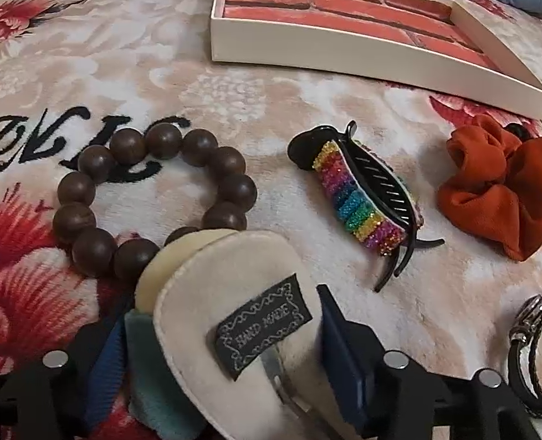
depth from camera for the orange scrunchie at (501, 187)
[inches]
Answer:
5.9 inches from the camera.
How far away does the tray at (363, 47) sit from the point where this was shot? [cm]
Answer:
That's 21.7 centimeters.
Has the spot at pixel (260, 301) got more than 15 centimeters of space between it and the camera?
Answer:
no
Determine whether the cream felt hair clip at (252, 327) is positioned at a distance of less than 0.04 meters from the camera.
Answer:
no
